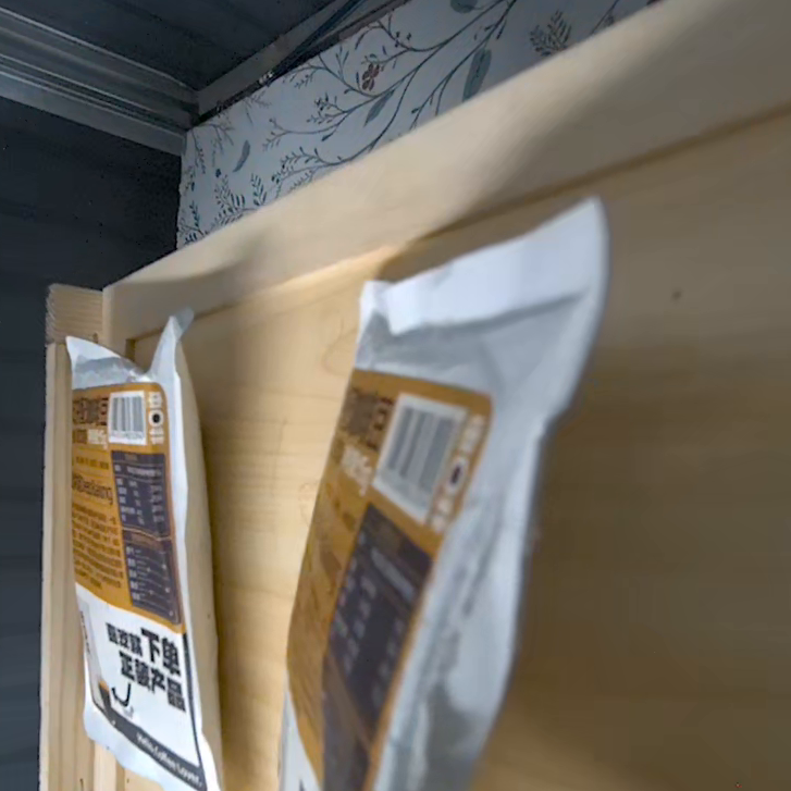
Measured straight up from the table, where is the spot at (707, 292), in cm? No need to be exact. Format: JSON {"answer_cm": 0}
